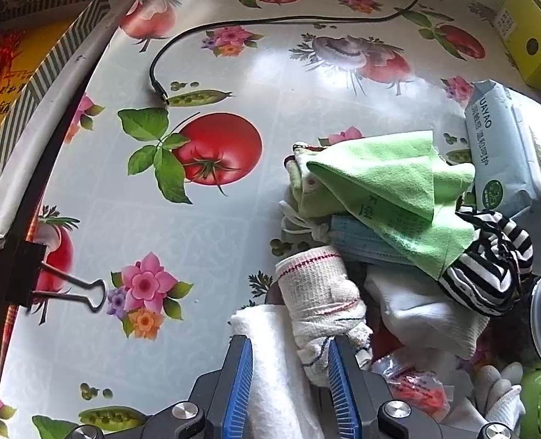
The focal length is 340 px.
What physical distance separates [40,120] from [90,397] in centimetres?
26.4

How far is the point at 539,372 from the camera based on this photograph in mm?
164

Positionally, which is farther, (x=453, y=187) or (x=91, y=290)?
(x=91, y=290)

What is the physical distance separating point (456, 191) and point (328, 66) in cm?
17.8

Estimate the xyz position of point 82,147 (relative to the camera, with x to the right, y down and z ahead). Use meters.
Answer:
(-0.157, -0.065, 0.249)

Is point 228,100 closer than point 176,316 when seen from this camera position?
No

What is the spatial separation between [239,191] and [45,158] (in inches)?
8.05

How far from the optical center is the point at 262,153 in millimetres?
254

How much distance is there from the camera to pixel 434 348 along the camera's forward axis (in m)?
0.179

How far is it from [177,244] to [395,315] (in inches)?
5.79

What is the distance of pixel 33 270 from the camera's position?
212mm

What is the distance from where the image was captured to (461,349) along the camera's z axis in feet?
0.534

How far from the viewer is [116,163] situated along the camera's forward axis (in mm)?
247

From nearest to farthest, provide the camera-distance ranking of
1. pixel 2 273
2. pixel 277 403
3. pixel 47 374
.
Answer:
pixel 277 403 → pixel 47 374 → pixel 2 273

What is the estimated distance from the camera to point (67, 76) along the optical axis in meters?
0.299

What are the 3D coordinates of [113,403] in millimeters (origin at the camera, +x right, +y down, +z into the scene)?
(-106, 117, 182)

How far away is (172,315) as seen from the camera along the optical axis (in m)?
0.207
